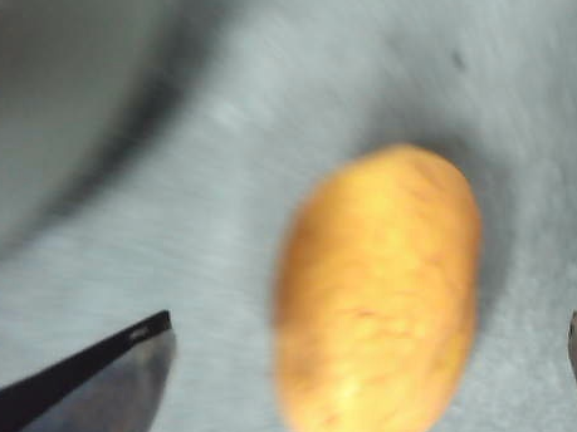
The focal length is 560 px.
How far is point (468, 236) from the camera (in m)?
0.161
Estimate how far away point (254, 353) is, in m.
0.209
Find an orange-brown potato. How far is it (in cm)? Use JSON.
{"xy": [377, 288], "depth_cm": 14.7}
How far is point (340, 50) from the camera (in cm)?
21.4
